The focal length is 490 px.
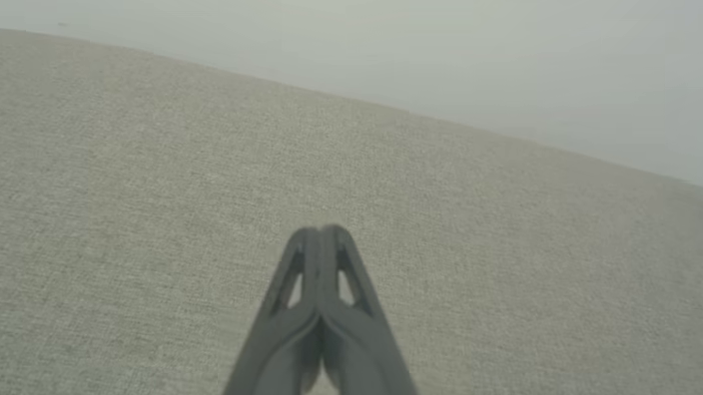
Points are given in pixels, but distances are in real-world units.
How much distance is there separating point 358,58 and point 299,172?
13.56 inches

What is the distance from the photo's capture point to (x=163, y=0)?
2.003 ft

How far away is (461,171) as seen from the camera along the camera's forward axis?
39.7cm

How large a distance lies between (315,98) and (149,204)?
23.1 centimetres

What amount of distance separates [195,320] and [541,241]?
23.3 cm

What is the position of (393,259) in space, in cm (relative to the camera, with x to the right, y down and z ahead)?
(2.5, 3.6, 28.7)

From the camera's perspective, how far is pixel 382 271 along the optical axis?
276mm

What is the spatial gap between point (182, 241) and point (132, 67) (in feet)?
0.806

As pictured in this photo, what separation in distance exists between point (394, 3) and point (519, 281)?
0.418m

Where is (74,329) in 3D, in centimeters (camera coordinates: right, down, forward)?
(-12.0, 5.7, 20.7)

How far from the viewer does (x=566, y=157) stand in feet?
1.565

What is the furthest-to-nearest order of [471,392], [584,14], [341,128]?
1. [584,14]
2. [341,128]
3. [471,392]

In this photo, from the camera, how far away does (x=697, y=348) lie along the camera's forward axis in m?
0.287

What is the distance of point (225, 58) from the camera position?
0.648 meters

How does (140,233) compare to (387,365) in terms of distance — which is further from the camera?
(140,233)

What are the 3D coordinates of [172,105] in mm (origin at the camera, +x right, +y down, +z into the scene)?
(-141, -73, 383)

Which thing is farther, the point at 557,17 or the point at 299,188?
the point at 557,17

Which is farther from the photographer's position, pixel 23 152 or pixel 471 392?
pixel 23 152

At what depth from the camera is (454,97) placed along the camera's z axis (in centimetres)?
66.1

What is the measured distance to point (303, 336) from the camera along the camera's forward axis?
77 mm

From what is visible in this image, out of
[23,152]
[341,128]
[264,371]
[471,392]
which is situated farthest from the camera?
[341,128]

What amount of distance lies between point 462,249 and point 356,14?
0.399 metres

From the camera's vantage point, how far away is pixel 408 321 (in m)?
0.253
